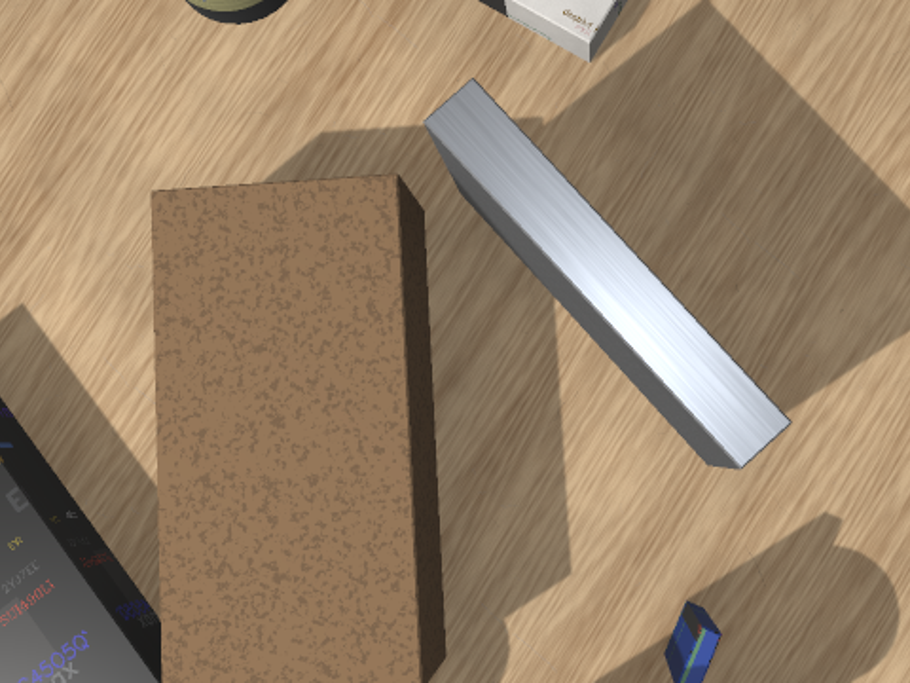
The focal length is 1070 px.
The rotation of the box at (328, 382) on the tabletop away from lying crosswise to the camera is 87°.
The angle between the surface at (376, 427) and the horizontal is 0°.
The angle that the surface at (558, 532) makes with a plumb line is 90°.
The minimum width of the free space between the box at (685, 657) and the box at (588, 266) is 5.9 cm.
